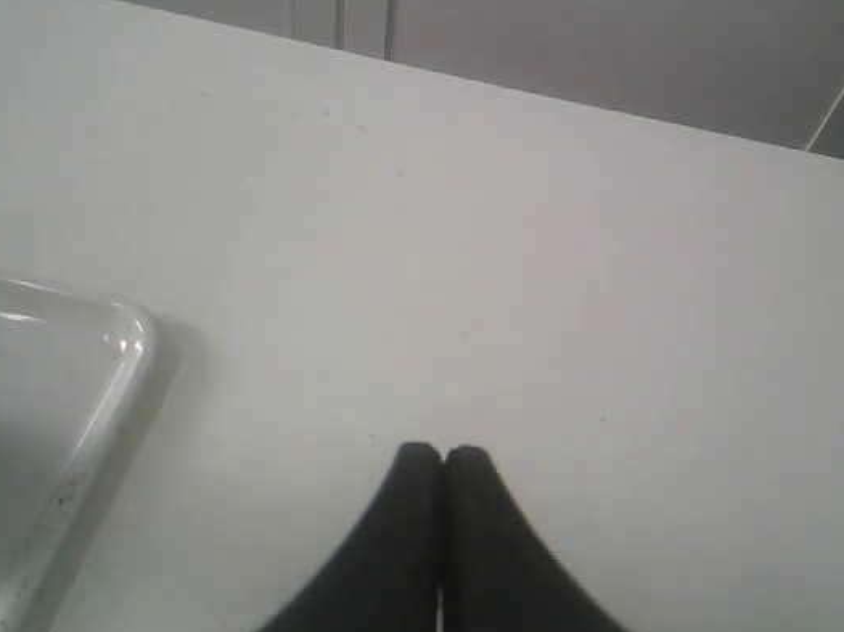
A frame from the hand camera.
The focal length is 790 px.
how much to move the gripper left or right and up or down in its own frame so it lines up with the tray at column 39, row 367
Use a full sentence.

To center the tray at column 39, row 367 on the tool axis, the gripper moves 16.7 centimeters to the left and 7.3 centimeters down.

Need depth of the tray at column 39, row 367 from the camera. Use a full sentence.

Relative to the camera, the tray at column 39, row 367 sits at a depth of 33.6 centimeters.

